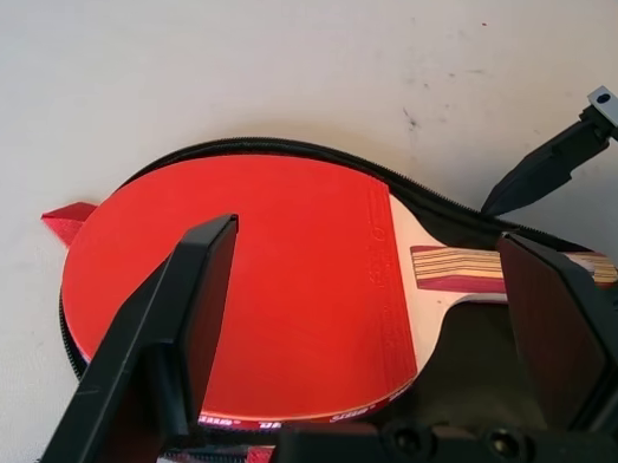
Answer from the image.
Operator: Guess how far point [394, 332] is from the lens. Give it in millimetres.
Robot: 200 mm
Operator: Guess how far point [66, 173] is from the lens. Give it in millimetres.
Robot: 262 mm
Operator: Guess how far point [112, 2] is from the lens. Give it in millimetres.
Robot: 377 mm
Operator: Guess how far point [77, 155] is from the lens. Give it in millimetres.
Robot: 270 mm
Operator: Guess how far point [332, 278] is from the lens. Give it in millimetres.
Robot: 215 mm
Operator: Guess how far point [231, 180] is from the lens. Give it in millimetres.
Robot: 244 mm
